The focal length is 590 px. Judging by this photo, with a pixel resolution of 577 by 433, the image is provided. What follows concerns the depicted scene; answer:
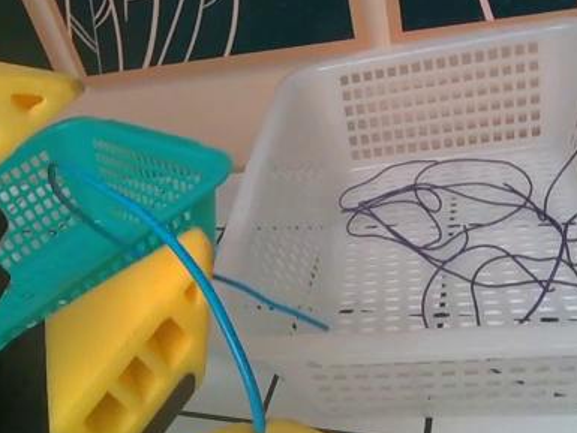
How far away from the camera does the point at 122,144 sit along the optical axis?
51.8 centimetres

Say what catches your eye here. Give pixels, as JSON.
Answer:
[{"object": "blue cable", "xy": [173, 241]}]

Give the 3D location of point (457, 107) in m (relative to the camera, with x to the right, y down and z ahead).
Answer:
(0.147, -0.095, 0.530)

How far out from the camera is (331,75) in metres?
0.534

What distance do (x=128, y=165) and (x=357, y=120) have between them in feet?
0.694

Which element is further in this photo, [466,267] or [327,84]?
[327,84]

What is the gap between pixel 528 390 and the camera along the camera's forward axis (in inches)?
11.58

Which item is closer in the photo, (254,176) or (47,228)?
(254,176)

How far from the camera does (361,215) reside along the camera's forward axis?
50.4 centimetres

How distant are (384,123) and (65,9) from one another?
0.357 meters

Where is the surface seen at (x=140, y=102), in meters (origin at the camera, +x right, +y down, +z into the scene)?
(-0.167, -0.128, 0.660)

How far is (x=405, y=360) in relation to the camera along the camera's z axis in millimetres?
248

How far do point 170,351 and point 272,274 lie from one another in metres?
0.217

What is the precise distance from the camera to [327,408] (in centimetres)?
33.2

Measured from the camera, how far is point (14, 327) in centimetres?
32.2

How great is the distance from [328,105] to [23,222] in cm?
31.0

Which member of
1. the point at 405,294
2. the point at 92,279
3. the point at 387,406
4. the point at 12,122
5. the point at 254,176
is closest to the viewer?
the point at 12,122

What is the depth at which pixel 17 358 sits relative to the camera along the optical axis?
166 millimetres
